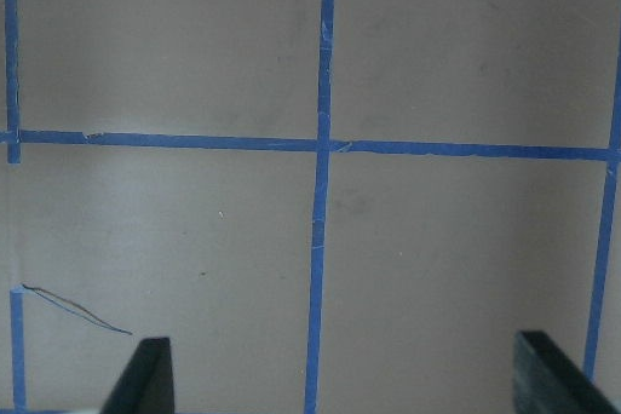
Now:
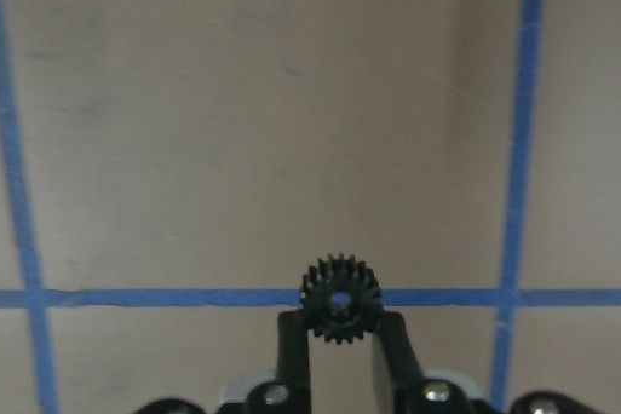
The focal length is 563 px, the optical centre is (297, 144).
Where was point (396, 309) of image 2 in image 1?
[546, 160]
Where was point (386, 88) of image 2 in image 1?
[545, 18]
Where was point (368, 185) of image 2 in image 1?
[532, 78]
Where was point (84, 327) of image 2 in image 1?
[350, 166]
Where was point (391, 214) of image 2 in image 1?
[545, 97]
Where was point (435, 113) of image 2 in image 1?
[573, 34]
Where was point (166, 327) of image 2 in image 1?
[401, 167]
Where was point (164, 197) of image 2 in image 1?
[409, 82]
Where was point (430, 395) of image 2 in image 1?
on the gripper
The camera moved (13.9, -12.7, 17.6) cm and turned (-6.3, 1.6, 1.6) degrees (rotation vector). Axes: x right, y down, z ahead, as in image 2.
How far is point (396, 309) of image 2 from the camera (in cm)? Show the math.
Match in image 1: (546, 160)
Lens distortion: small
Corrected for the turn = (546, 160) rotated by (6.3, -1.6, -1.6) degrees = (528, 91)
Disparity in y = 91 − 309 = -218 px
Pixels from centre = 91 − 144 = -53 px
Depth = (focal length × move down − pixels from centre × move ahead) ÷ disparity = (563 × (-12.7) − (-53) × 17.6) ÷ (-218) = (-7150.1 − (-932.8)) ÷ (-218) = -6217.3 ÷ (-218) = 28.5 cm
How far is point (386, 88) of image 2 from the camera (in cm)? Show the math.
Match in image 1: (545, 18)
Lens distortion: small
Corrected for the turn = (545, 18) rotated by (6.3, -1.6, -1.6) degrees = (529, -54)
Disparity in x = 529 − 386 = 143 px
Pixels from centre = 529 − 297 = 232 px
Depth = (focal length × move right − pixels from centre × move ahead) ÷ disparity = (563 × 13.9 − 232 × 17.6) ÷ 143 = (7825.7 − 4083.2) ÷ 143 = 3742.5 ÷ 143 = 26.2 cm
